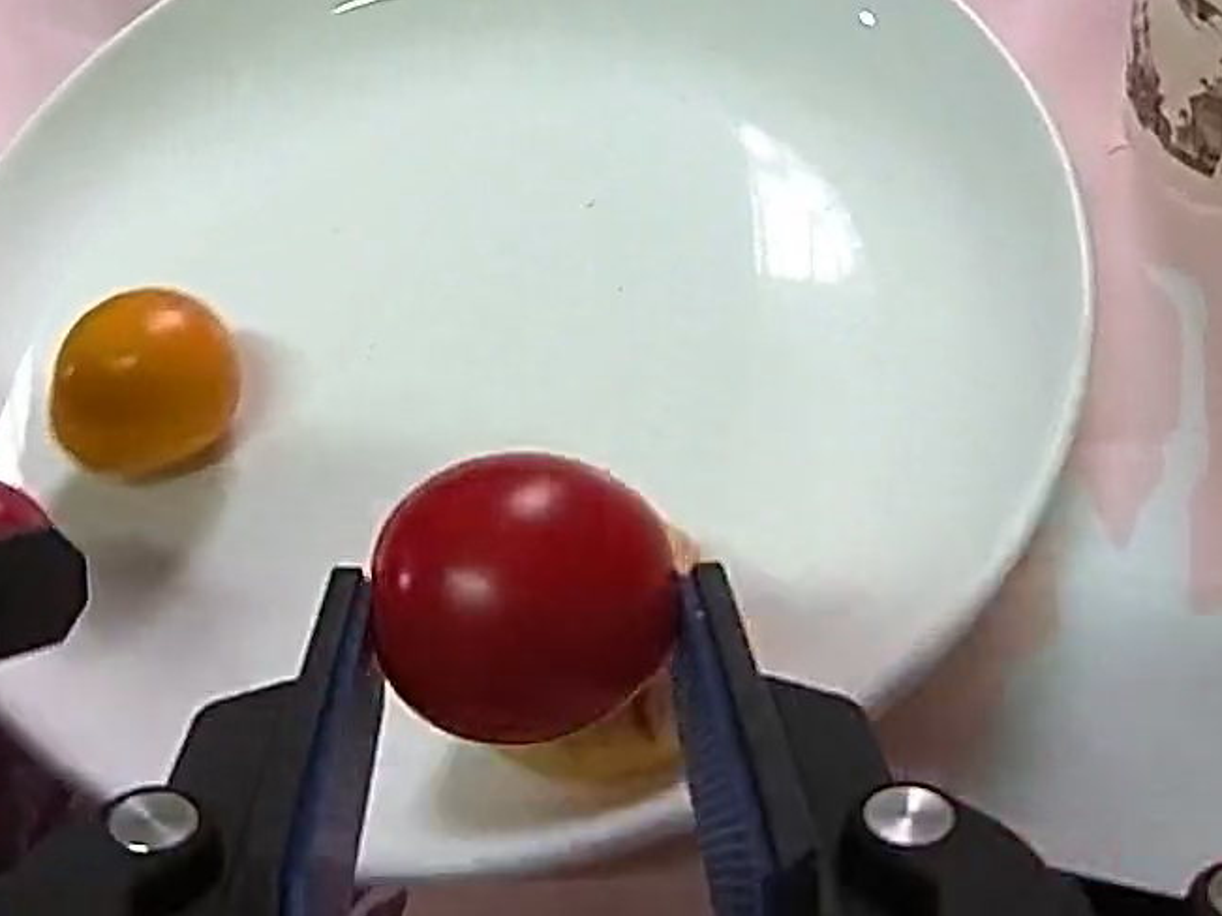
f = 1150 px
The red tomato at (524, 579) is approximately 2.9cm in width.
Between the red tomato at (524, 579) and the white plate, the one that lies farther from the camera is the white plate.
